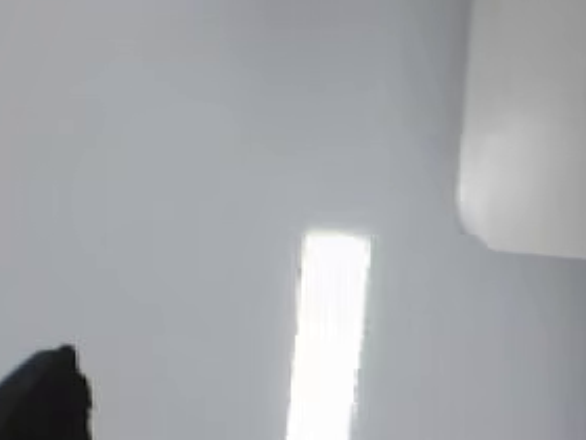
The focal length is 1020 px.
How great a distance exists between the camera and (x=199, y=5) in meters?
0.270

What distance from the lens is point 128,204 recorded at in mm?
283

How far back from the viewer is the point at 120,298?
28.8cm

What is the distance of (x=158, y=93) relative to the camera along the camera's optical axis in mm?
276

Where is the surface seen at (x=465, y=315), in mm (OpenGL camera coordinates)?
(47, -26, -276)

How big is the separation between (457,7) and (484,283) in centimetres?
7.4

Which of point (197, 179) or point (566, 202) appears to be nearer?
point (566, 202)

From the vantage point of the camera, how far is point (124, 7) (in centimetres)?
27.3

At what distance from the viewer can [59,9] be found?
0.275m

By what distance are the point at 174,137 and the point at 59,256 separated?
4.7cm

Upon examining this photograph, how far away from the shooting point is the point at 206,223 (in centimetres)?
28.1

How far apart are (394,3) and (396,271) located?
0.071m

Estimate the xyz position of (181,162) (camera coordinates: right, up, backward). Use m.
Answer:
(-0.030, 0.016, -0.279)

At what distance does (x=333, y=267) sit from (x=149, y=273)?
51mm

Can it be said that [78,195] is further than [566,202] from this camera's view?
Yes

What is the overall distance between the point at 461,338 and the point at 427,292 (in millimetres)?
16

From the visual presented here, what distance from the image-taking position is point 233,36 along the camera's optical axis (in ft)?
0.887

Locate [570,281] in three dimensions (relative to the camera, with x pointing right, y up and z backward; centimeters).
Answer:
(7.4, -1.6, -27.0)

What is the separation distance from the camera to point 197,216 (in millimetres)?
281

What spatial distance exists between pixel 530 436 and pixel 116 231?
0.126 m
